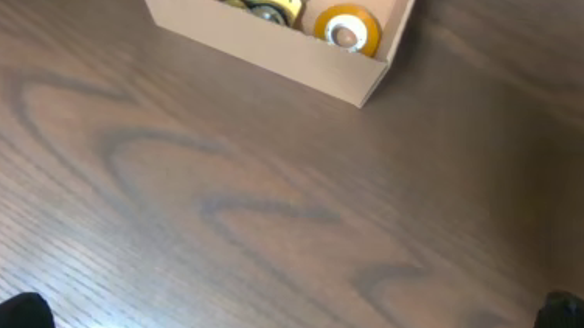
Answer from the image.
[request] Camera distance of the surface at [28, 75]? Give it in meters.
[reply] 0.415
[request] Checking: how far is the surface at [121, 75] from my camera right now? Give it in meters.
[reply] 0.421
[request] The surface at [221, 75] to the surface at [28, 75], how far? Give it in meters.
[reply] 0.161
